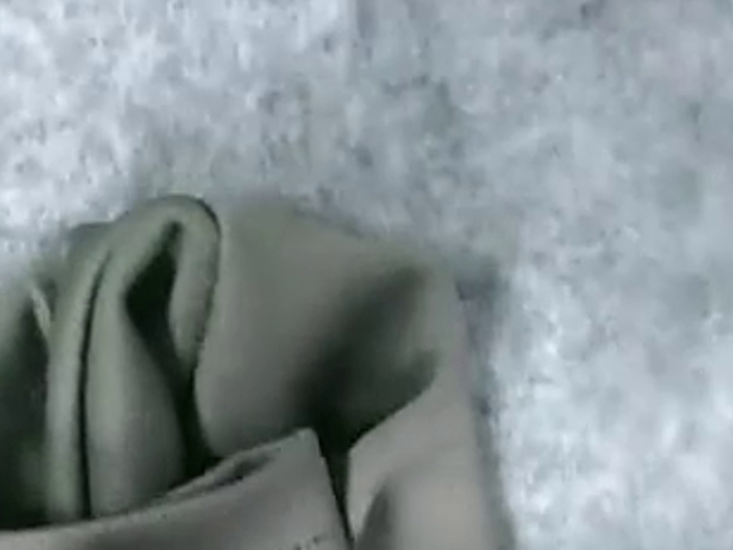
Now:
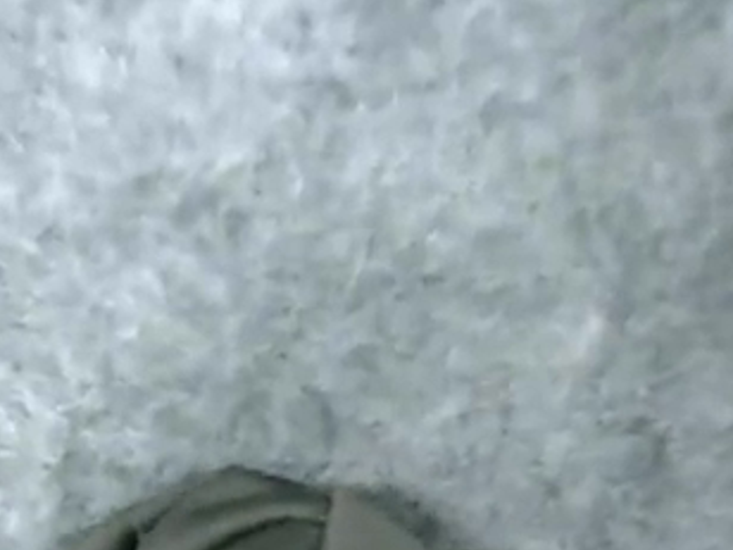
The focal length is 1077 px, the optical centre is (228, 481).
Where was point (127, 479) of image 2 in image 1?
[11, 237]
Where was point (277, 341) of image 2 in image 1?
[94, 73]
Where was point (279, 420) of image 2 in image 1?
[120, 149]
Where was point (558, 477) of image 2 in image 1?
[363, 144]
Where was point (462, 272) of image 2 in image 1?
out of view
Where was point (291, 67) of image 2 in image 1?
out of view
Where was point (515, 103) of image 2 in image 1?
out of view
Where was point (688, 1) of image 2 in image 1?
out of view
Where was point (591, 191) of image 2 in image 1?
out of view
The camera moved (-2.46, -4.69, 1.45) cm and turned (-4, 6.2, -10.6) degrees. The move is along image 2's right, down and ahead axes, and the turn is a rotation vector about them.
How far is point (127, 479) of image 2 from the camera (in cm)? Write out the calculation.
Same point in image 1: (11, 237)
Lens distortion: small
Corrected for the turn = (11, 237) rotated by (4, -6.2, 10.6) degrees = (-60, 101)
Parallax in y = 101 - 479 = -378 px
Pixels from centre = 101 - 481 = -380 px
Depth = (focal length · move down - pixels from centre · move ahead) / parallax = (1077 · (-4.69) - (-380) · 1.45) / (-378) = (-5051.13 - (-551)) / (-378) = -4500.13 / (-378) = 11.9 cm
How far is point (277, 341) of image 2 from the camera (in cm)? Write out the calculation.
Same point in image 1: (94, 73)
Lens distortion: small
Corrected for the turn = (94, 73) rotated by (4, -6.2, 10.6) degrees = (57, -52)
Parallax in y = -52 - 341 = -393 px
Pixels from centre = -52 - 481 = -533 px
Depth = (focal length · move down - pixels from centre · move ahead) / parallax = (1077 · (-4.69) - (-533) · 1.45) / (-393) = (-5051.13 - (-772.85)) / (-393) = -4278.28 / (-393) = 10.9 cm
